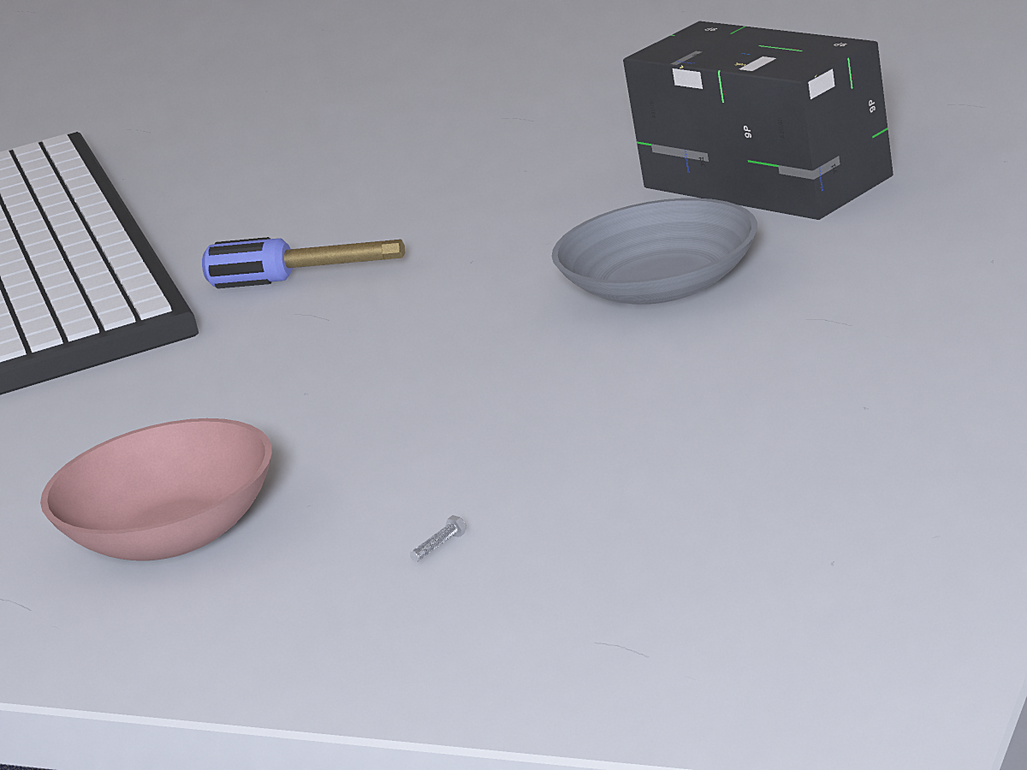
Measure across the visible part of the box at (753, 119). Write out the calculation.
Physical size ≈ 13.7 cm
Edges: (631, 105), (887, 135)
Apparent size = √((887 - 631)² + (135 - 105)²) = 258 px
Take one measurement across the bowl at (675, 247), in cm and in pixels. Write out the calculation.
Physical size ≈ 9.6 cm
Edges: (561, 271), (754, 232)
Apparent size = √((754 - 561)² + (271 - 232)²) = 197 px
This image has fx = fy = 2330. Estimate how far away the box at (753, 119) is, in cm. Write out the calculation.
Depth = focal length × physical size / apparent size = 2330 × 13.7 / 258 = 123.7 cm
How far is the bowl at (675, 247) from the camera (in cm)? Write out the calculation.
Depth = focal length × physical size / apparent size = 2330 × 9.6 / 197 = 113.5 cm
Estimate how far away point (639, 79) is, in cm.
122.7
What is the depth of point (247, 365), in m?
1.143
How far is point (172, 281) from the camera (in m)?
1.228
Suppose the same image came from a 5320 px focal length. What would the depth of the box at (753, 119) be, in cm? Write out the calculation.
Depth = focal length × physical size / apparent size = 5320 × 13.7 / 258 = 282.5 cm
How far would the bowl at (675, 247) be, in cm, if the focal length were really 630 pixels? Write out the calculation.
Depth = focal length × physical size / apparent size = 630 × 9.6 / 197 = 30.7 cm
